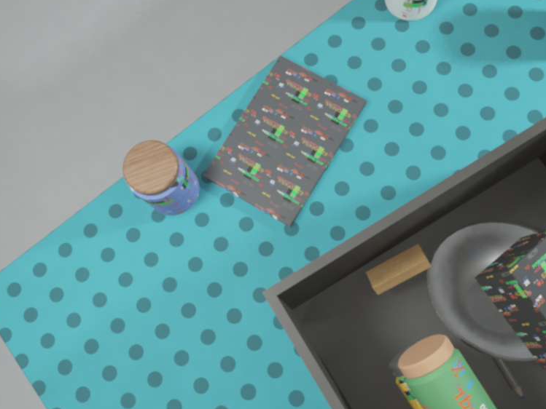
Check: the book at pixel column 285, row 140 nearer than 49 cm to camera?
A) No
B) Yes
A) No
At what distance from the camera does the jar at pixel column 444, row 380 appear?
A) 88.9 cm
B) 62.3 cm
C) 43.7 cm
B) 62.3 cm
Could you work out the distance between the jar at pixel column 444, row 380 and the book at pixel column 285, row 140?
A) 77.1 cm
B) 19.5 cm
C) 38.7 cm
C) 38.7 cm
What is the Euclidean distance between the block at pixel column 398, row 269 and the point at column 220, row 163?
A) 28.1 cm
B) 49.6 cm
A) 28.1 cm
Which is farther from the spot the photo was taken from, the point at column 478, row 230 or the point at column 474, row 403?
A) the point at column 474, row 403
B) the point at column 478, row 230
B) the point at column 478, row 230
